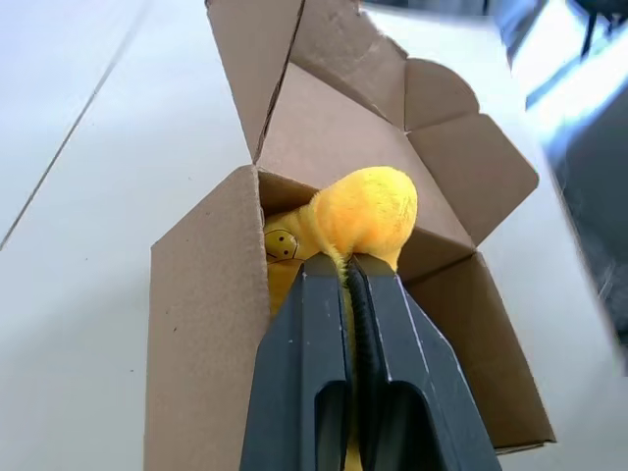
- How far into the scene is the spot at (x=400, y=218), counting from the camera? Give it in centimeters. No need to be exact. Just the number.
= 11
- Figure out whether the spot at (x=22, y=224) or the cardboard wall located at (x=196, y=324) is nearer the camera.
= cardboard wall located at (x=196, y=324)
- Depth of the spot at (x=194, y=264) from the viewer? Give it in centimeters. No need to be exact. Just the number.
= 12
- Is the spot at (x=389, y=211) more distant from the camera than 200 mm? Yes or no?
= no
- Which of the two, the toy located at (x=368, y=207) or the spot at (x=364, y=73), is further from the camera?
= spot at (x=364, y=73)
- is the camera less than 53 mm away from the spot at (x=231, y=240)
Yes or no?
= no
